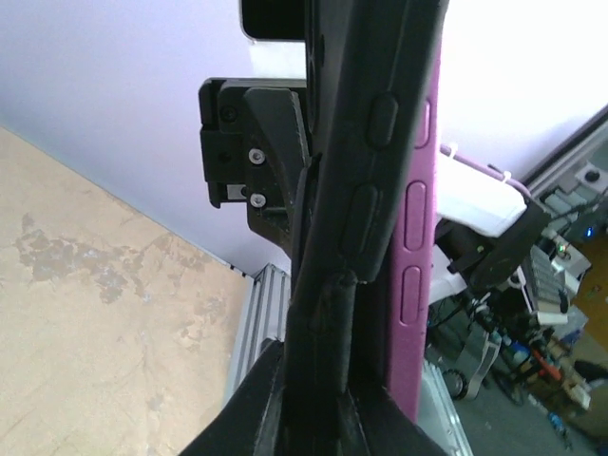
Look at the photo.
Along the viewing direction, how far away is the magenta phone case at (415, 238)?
68 mm

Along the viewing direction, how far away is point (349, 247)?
60 mm

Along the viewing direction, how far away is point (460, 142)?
708 mm

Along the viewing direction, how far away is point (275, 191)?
164 mm

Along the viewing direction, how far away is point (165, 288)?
591 mm

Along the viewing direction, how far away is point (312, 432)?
71 mm

